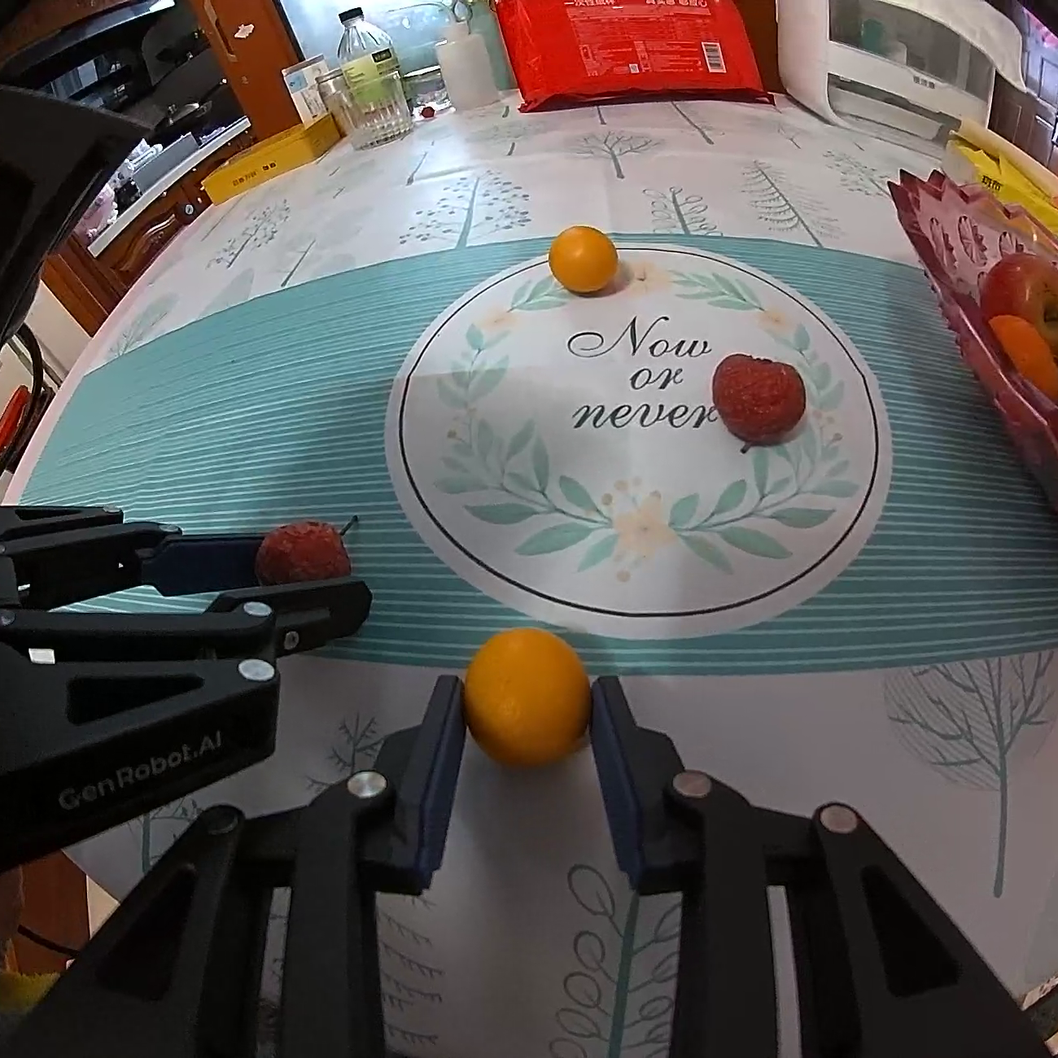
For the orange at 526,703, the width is 0.029 metres.
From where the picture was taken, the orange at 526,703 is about 0.107 metres away.
